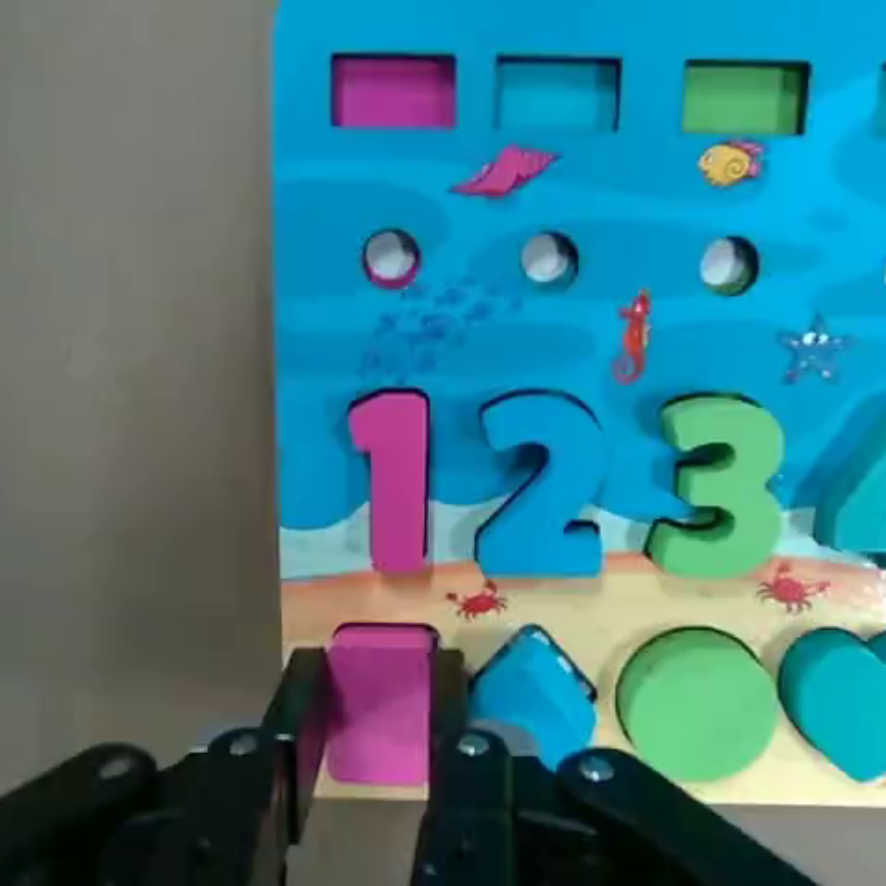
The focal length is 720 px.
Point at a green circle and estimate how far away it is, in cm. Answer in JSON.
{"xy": [697, 699], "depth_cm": 15.7}
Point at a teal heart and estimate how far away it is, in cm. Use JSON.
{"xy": [870, 703], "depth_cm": 15.6}
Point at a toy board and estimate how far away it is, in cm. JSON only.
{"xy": [644, 278], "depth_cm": 14.6}
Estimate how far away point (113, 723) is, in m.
0.17
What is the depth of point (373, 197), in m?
0.14
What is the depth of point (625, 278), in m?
0.15
